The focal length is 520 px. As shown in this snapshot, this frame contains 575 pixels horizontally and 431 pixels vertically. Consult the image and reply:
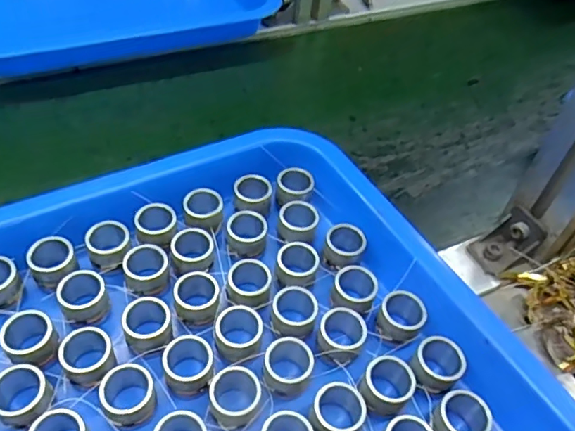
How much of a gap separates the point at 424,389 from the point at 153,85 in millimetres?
332

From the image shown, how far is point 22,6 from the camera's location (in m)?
0.508

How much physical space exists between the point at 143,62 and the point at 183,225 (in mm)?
222

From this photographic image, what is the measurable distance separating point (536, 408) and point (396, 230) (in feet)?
0.387

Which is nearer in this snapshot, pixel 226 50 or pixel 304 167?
pixel 304 167

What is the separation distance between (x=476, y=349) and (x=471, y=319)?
1.5 cm

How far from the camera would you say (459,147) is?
0.439 metres

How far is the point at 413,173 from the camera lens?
0.409 m

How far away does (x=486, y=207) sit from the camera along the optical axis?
1.304 feet

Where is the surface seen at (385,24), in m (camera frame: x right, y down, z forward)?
(0.108, -0.212, 0.573)

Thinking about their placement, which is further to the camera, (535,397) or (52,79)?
(52,79)

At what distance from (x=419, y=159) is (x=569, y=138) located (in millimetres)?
133

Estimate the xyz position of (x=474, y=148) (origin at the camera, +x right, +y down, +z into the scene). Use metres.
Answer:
(0.157, -0.057, 0.440)

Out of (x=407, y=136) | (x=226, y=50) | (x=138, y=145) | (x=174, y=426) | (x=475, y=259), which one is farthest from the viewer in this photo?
(x=226, y=50)

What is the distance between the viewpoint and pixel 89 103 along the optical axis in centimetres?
42.3

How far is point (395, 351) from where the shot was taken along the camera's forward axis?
29.5 cm

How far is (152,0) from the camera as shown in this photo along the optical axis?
0.555m

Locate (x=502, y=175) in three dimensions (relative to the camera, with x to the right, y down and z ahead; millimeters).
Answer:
(174, -33, 423)

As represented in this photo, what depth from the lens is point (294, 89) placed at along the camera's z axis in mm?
472

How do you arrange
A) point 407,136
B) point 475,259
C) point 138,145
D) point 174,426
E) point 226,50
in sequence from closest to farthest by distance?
point 174,426 → point 475,259 → point 138,145 → point 407,136 → point 226,50

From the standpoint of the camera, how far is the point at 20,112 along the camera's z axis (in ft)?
1.338

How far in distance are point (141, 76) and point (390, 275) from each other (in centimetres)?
29.0

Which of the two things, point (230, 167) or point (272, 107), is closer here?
point (230, 167)
